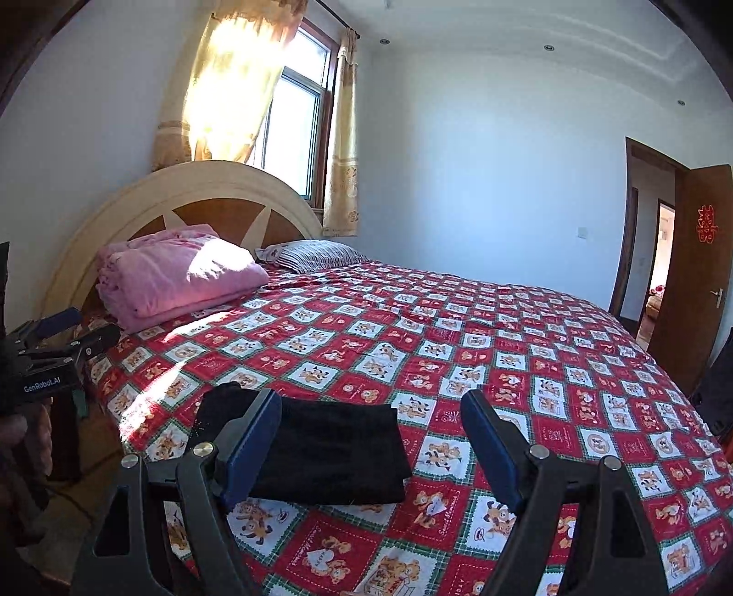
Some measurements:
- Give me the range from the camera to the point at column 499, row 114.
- approx. 189.6 centimeters
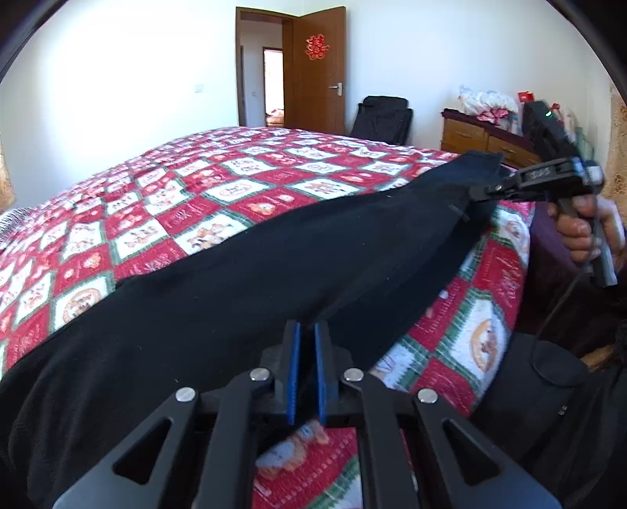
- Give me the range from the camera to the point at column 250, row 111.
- approx. 366.1 centimeters
